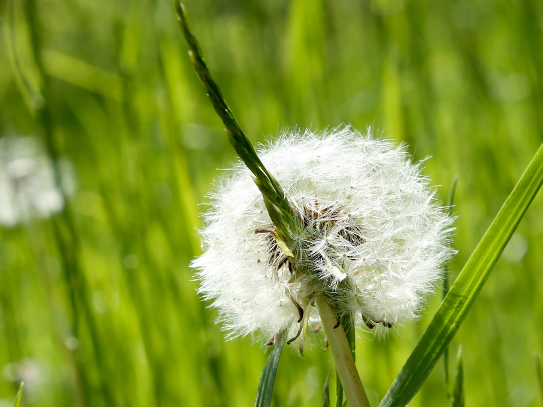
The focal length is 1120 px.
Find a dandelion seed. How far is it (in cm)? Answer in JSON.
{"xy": [334, 240], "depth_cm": 20.4}
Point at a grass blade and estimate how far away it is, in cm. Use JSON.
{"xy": [483, 258], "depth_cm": 18.5}
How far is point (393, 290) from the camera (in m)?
0.20
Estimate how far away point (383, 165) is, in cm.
21.8
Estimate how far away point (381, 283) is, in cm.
20.5
